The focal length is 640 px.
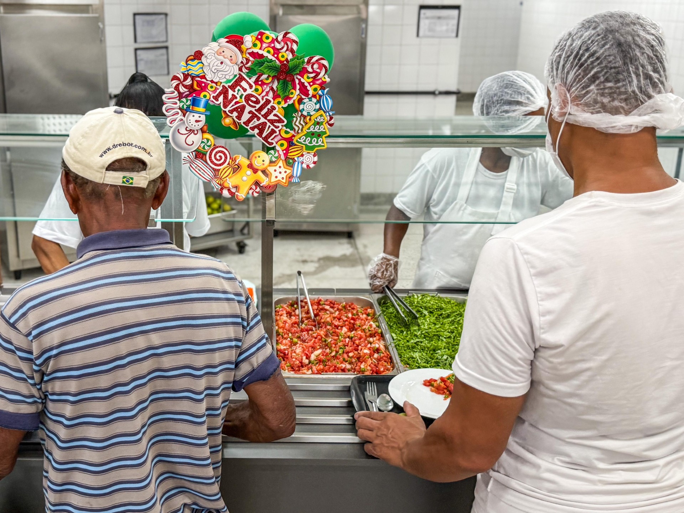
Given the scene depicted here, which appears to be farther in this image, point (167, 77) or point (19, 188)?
point (167, 77)

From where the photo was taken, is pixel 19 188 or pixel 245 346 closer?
pixel 245 346

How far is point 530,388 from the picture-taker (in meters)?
1.27

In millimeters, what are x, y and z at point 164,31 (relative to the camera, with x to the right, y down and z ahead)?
(-1659, -2098, 5945)

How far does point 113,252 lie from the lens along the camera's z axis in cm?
121

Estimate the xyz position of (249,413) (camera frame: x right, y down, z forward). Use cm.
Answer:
(-22, 38, 155)

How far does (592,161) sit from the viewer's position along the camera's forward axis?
3.94ft

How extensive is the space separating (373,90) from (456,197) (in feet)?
15.0

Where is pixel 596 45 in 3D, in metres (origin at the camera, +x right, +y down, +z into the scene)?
(0.47, -0.39, 1.17)

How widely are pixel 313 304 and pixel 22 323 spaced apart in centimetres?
135

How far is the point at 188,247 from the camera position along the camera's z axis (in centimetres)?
241

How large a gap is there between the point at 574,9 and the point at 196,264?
761cm

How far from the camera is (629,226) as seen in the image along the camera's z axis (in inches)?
44.6

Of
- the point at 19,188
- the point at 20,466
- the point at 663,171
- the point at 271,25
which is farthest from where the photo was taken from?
the point at 271,25

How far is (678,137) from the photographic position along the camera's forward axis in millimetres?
1959

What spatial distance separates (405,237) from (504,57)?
1024 centimetres

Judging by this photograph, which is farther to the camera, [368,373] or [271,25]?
[271,25]

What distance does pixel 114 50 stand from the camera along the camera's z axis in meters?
5.54

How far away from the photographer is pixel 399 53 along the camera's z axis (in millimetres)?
6336

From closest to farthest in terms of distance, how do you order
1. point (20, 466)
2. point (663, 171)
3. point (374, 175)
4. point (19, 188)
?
point (663, 171) < point (20, 466) < point (19, 188) < point (374, 175)

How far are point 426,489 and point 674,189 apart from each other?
0.97m

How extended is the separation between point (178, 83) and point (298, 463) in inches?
39.0

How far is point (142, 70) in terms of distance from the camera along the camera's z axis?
5805 millimetres
